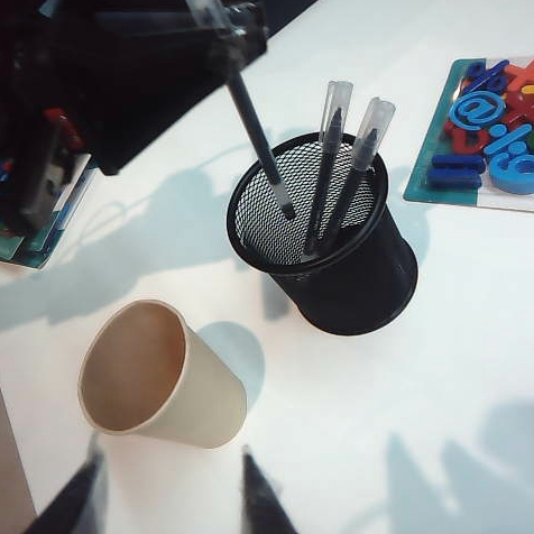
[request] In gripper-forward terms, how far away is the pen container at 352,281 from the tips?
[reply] roughly 16.9 cm
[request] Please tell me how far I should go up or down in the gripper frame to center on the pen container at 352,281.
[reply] down 7.1 cm
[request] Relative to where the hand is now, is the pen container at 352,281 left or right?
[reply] right
